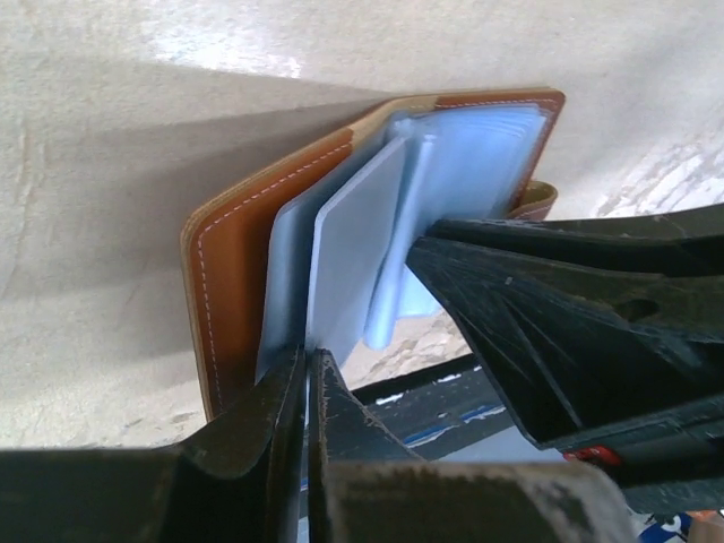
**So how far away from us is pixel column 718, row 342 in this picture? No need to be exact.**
11 centimeters.

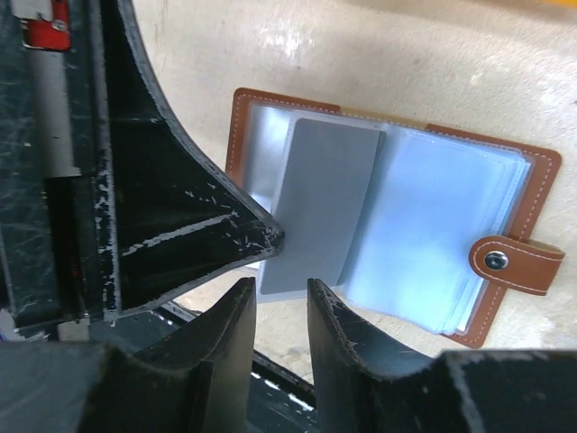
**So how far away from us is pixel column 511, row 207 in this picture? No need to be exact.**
17 centimeters.

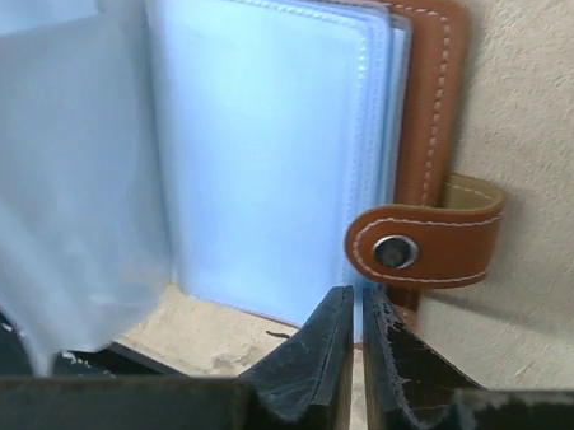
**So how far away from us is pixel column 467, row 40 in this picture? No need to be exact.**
12 centimeters.

